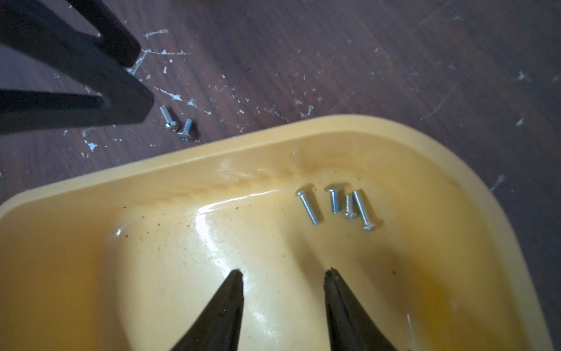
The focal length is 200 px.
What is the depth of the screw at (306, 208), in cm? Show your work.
Real size ≈ 2.4 cm
Edge pixels: (299, 189), (313, 224)
Size in pixels = √((313 - 299)² + (224 - 189)²) = 38 px
Depth = focal length × real size / size in pixels = 200 × 2.4 / 38 = 12.6 cm
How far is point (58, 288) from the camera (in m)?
0.13
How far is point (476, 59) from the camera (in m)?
0.12
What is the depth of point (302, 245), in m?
0.13
